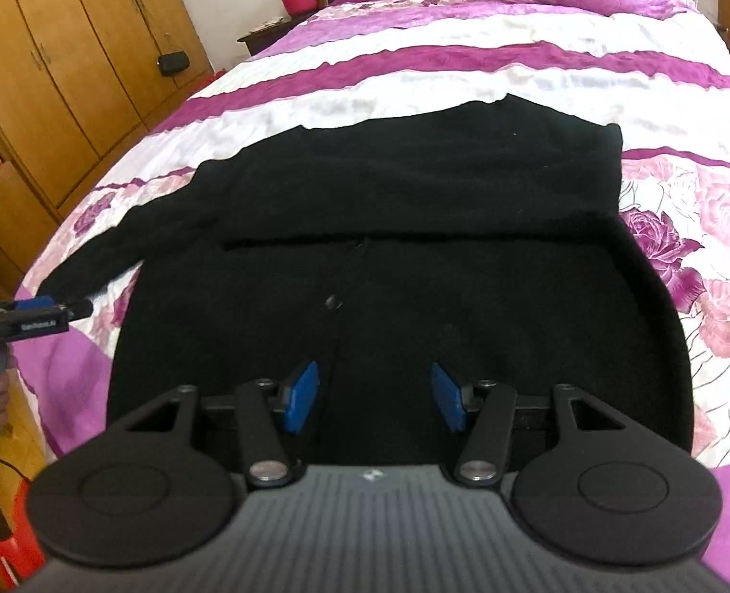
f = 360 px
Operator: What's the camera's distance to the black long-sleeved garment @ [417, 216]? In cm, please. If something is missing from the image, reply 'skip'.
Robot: 25.9
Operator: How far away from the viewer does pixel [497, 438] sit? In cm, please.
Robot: 6.6
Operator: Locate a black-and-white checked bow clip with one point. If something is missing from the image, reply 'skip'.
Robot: skip
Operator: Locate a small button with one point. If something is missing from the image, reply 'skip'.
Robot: [331, 302]
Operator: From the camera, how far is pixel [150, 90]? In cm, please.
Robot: 170.5
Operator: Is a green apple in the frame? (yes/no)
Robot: No
